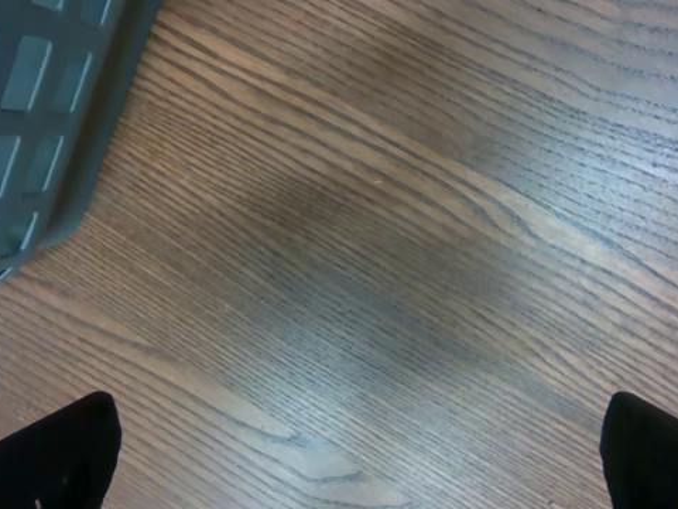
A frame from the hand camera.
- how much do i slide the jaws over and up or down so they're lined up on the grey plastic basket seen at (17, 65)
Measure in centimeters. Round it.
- left: 12 cm; up: 6 cm
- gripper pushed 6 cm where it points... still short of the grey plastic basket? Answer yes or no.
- yes
